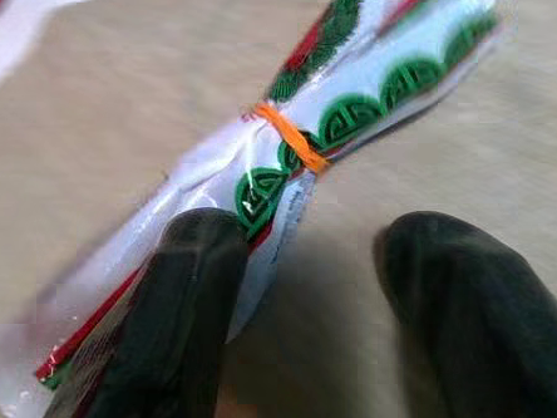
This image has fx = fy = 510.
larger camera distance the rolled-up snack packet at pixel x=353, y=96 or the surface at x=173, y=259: The rolled-up snack packet at pixel x=353, y=96.
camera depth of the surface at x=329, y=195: 11.8cm.
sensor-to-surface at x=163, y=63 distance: 16.5cm.
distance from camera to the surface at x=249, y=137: 11.8cm.
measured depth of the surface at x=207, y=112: 14.3cm.
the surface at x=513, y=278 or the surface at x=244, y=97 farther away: The surface at x=244, y=97.
